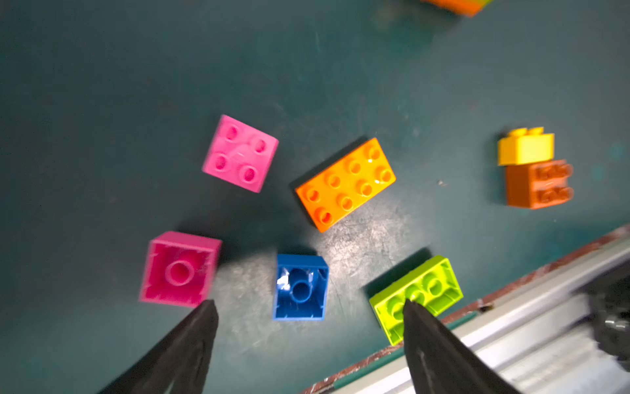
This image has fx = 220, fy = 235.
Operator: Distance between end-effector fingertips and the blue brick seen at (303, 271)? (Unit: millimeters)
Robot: 45 mm.
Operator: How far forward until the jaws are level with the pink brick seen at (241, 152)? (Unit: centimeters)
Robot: 5.8 cm.
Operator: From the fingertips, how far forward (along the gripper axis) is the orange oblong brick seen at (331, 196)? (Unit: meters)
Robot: 0.066 m.
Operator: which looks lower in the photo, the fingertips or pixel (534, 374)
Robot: Pixel (534, 374).
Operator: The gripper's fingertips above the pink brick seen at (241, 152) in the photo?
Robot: No.
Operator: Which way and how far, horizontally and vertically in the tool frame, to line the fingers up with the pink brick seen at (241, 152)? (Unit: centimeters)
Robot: Left by 4.0 cm, up by 5.0 cm.
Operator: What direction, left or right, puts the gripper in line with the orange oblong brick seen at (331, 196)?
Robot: Right.
